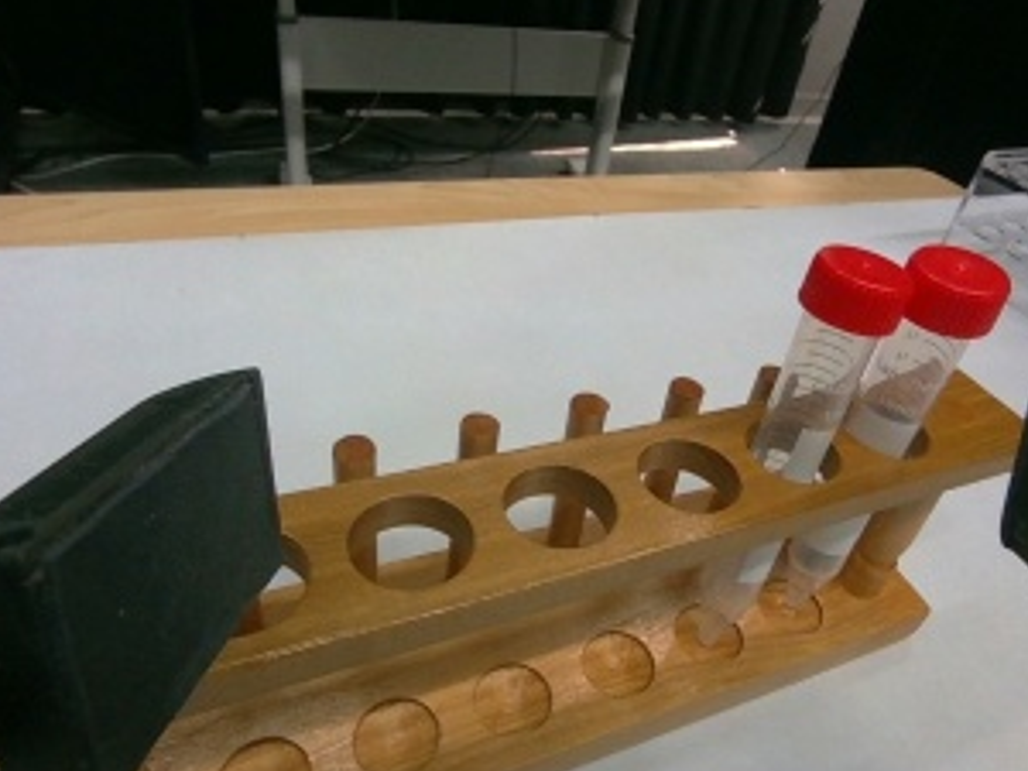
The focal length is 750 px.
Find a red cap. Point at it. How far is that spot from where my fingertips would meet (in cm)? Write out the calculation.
Where the fingertips would meet: pixel (632, 420), depth ≈ 11.4 cm
Red cap: pixel (858, 286), depth ≈ 14.5 cm
Ahead = object depth - fingertip depth = 14.5 - 11.4 = 3.1 cm
Right of the fingertips ≈ 4.7 cm
Down from the fingertips ≈ -2.4 cm
Total distance = √(ahead² + right² + down²) = √(3.1² + 4.7² + (-2.4)²) = 6.1 cm
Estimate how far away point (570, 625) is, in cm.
20.8
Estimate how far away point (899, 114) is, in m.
1.358
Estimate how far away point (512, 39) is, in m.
1.653
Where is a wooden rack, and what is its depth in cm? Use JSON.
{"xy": [481, 659], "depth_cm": 19.6}
